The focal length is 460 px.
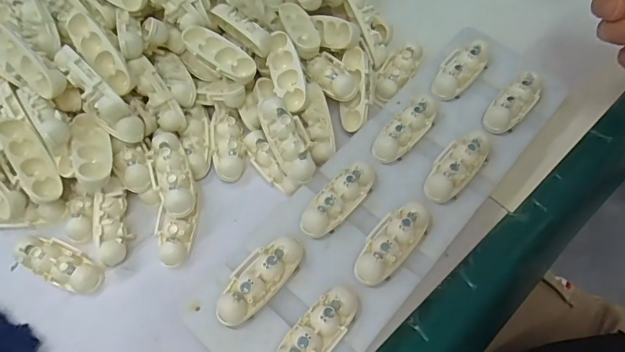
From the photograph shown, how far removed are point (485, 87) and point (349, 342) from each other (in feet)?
0.715

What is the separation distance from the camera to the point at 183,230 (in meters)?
0.306

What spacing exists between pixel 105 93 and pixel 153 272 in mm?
121

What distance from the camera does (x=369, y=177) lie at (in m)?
0.306

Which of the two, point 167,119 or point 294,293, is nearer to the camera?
point 294,293

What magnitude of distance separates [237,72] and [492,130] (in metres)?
0.189

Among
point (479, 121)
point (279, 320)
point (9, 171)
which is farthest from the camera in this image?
point (479, 121)

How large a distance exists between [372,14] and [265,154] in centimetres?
15.4

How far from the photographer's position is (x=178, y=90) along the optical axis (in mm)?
334

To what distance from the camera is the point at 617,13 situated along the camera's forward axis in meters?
0.291

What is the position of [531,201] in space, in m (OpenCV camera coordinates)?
(0.159, 0.019, 0.328)

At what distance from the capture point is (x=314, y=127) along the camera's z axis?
332 mm

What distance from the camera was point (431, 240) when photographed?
0.967 ft

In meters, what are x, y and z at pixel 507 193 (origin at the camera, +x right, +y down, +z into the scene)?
(0.140, 0.013, 0.325)

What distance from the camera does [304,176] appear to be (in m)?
0.310

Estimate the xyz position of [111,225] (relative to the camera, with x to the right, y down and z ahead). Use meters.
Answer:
(-0.131, 0.032, 0.301)

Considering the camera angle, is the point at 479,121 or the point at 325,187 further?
the point at 479,121

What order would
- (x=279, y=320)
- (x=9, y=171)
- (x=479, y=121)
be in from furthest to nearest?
(x=479, y=121)
(x=9, y=171)
(x=279, y=320)

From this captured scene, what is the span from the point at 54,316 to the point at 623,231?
1.339 m

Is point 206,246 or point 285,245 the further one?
point 206,246

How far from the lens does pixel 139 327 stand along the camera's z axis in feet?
0.951

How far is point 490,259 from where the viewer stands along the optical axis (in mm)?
306

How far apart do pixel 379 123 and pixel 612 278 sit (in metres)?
1.156
